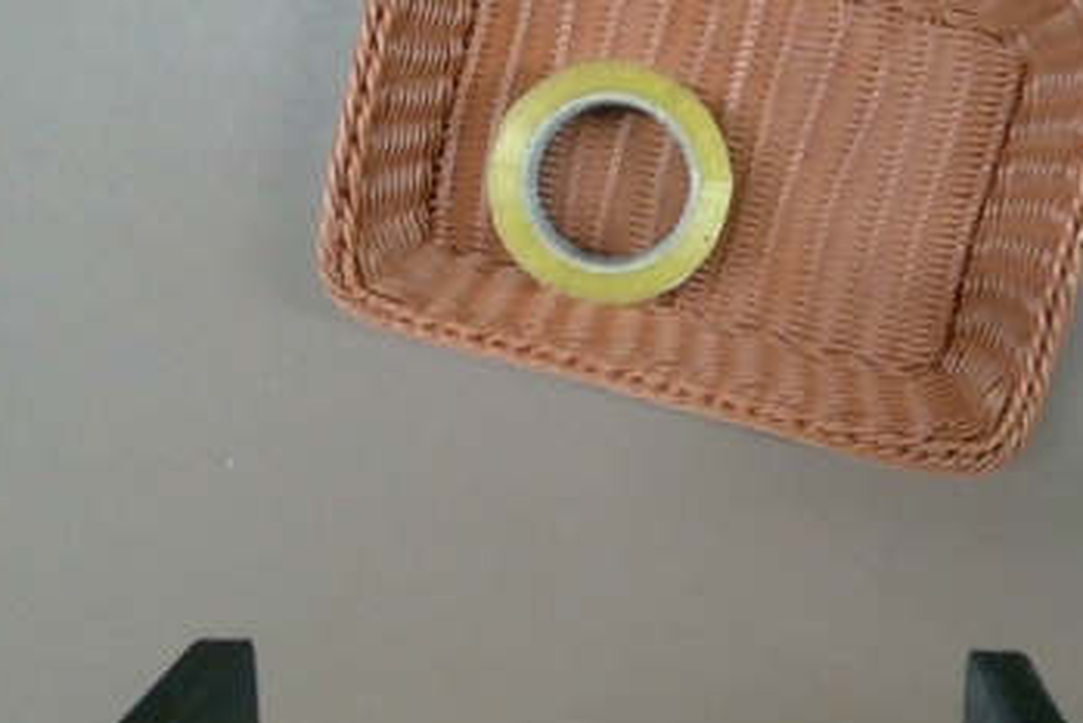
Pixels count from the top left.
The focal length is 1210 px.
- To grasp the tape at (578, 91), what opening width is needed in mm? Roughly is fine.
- Best guess: 117 mm.
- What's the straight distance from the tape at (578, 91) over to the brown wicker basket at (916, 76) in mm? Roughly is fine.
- approx 169 mm
